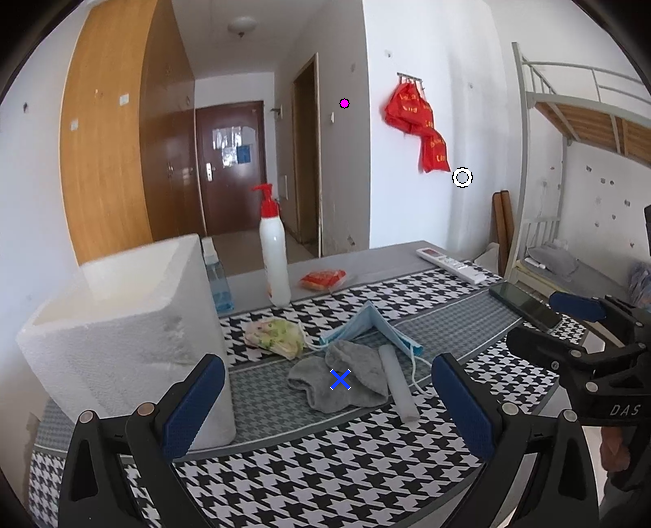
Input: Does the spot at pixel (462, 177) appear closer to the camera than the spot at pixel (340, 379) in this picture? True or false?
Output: false
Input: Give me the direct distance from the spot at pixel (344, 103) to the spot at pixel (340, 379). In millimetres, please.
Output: 1712
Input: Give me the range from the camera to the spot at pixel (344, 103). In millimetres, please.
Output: 1365
